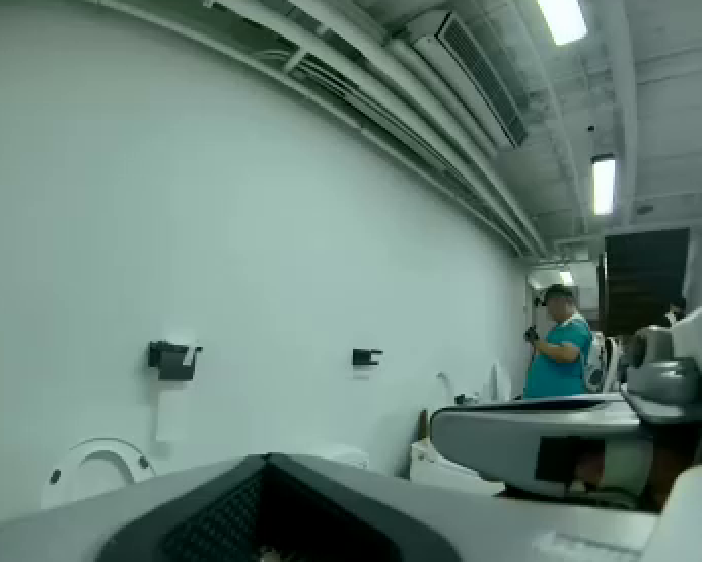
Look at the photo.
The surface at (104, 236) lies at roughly 827 mm from the camera.
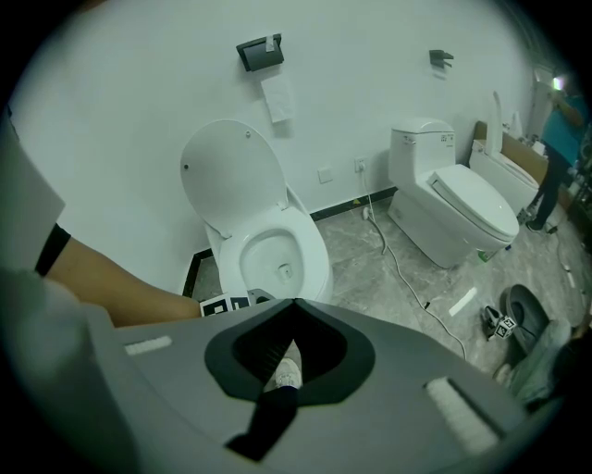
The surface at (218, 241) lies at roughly 545 mm from the camera.
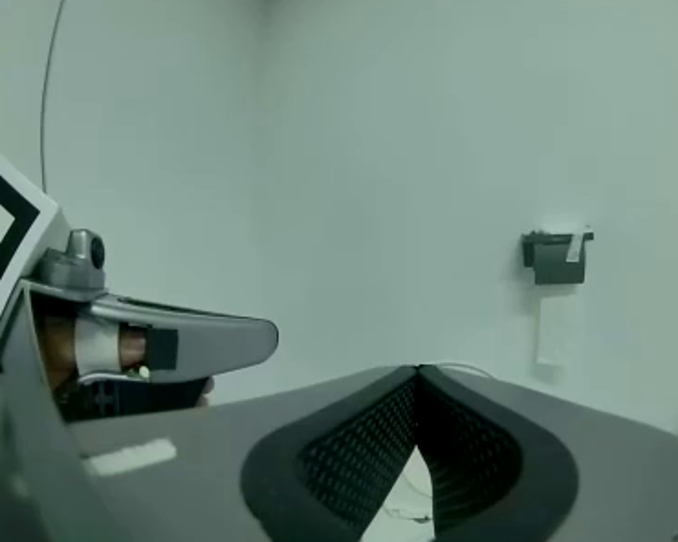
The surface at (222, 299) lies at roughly 1128 mm from the camera.
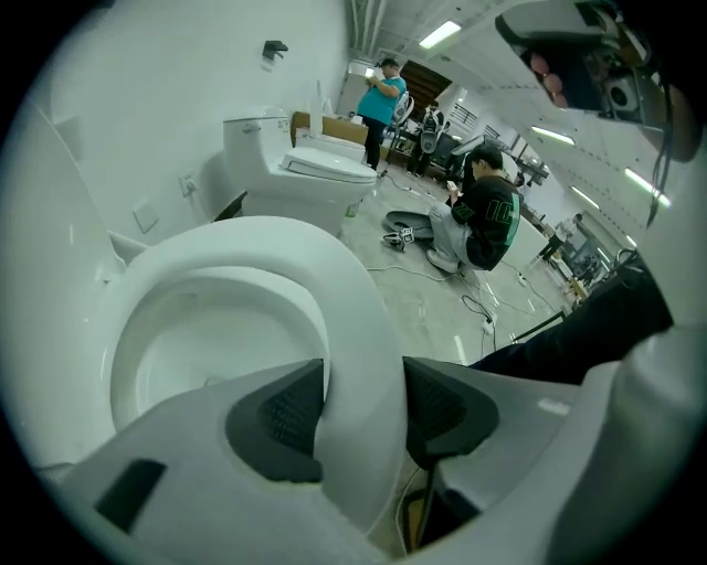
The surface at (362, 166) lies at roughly 774 mm from the camera.
